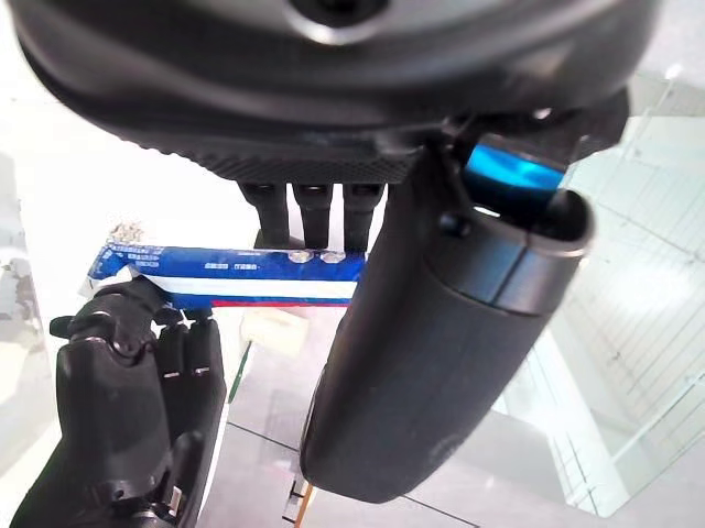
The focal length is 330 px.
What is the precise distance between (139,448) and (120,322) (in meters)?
0.043

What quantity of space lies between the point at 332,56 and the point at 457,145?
2.3cm

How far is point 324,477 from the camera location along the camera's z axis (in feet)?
0.228

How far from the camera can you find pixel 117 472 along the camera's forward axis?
0.107 meters

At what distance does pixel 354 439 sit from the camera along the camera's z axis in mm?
63

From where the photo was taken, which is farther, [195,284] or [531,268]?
[195,284]

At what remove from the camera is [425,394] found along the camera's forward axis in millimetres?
55

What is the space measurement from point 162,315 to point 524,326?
12.8 cm

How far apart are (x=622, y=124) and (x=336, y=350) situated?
0.192 ft

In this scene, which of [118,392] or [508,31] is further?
[118,392]

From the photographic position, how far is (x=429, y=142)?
2.13 inches

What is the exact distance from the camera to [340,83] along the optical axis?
0.042 metres

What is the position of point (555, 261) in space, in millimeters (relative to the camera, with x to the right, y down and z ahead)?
(26, -2, 43)

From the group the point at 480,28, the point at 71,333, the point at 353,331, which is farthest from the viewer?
the point at 71,333

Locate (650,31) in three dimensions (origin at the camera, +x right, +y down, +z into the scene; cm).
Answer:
(3.7, -3.0, 4.1)

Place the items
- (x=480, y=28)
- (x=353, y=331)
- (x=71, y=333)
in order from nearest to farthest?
(x=480, y=28)
(x=353, y=331)
(x=71, y=333)

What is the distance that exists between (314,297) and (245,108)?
0.088 meters

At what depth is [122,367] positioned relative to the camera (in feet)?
0.364

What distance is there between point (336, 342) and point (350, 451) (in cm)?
2.1

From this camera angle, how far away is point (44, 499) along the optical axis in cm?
10.6

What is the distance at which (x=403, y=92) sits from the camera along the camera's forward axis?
0.142ft

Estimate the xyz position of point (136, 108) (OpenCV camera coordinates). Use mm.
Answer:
(-29, -23, 45)
